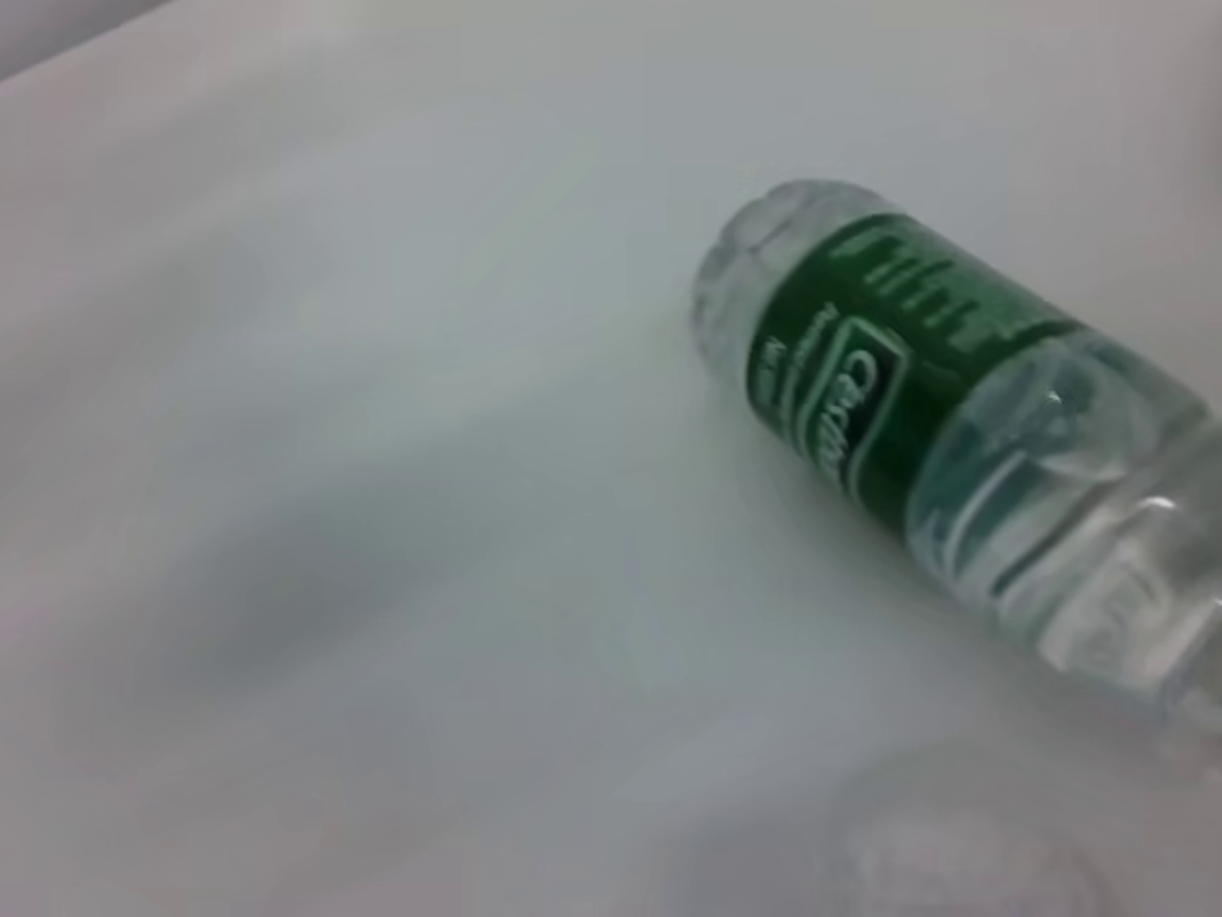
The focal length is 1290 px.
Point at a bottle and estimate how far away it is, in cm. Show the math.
Position in the image: (964, 464)
Edge pixels: (939, 576), (1110, 339)
Span in the image = sqrt((1110 - 939)^2 + (576 - 339)^2) = 292 px
True span ≈ 5.8 cm
Distance = focal length * true span / span in the image = 1290 * 5.8 / 292 = 25.6 cm
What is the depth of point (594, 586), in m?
0.323
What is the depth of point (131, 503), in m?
0.390
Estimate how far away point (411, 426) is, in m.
0.378
